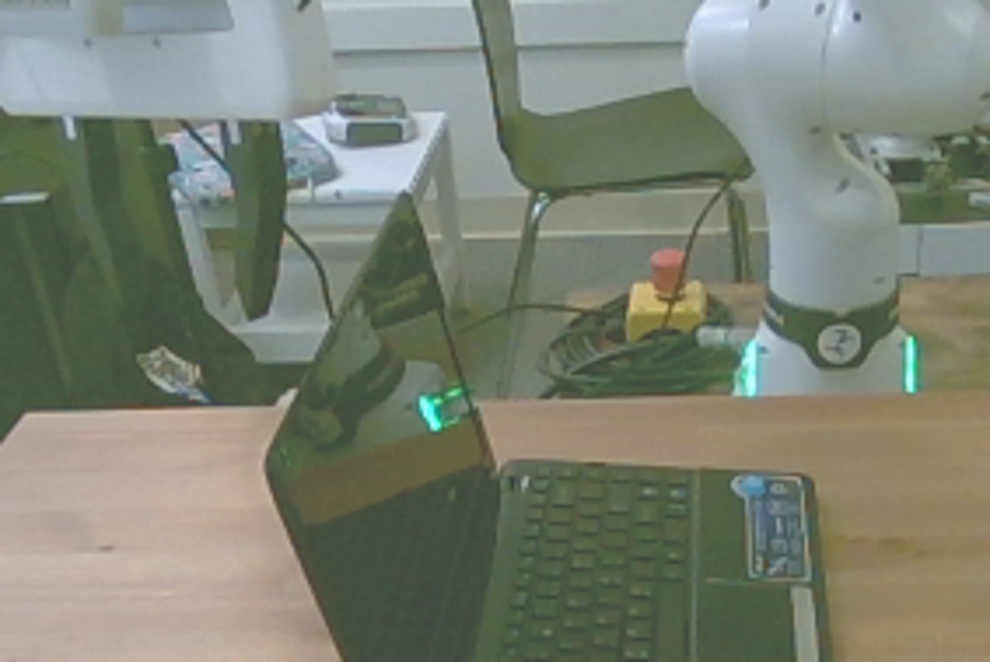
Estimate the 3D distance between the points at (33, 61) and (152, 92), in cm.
7.8
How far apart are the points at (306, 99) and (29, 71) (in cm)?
16.5
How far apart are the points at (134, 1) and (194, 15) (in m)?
0.036
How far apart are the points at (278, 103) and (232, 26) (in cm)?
3.9
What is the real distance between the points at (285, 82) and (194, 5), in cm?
5.9
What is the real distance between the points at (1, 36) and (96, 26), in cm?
6.6
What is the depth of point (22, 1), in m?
0.670
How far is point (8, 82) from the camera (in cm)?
69.1
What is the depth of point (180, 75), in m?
0.639
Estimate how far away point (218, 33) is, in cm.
62.1
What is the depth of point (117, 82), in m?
0.658
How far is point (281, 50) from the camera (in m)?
0.609
